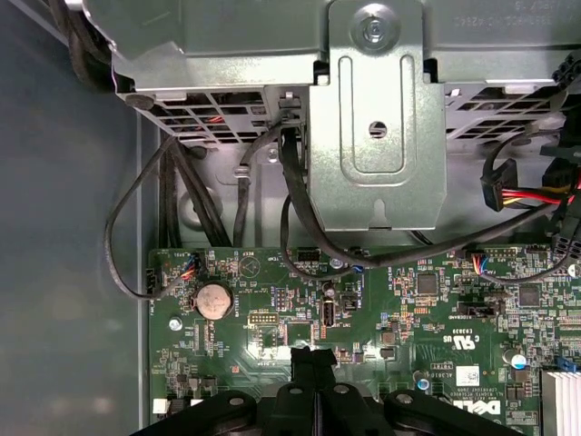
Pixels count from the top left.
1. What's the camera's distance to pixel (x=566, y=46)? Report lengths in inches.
5.0 in.
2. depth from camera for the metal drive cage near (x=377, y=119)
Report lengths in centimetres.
12.7 cm.
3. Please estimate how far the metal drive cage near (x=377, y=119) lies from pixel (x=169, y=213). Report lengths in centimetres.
14.8 cm.
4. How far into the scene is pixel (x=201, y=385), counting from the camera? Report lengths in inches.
8.2 in.
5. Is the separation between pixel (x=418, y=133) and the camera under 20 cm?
Yes.
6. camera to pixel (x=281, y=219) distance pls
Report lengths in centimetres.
20.3 cm.
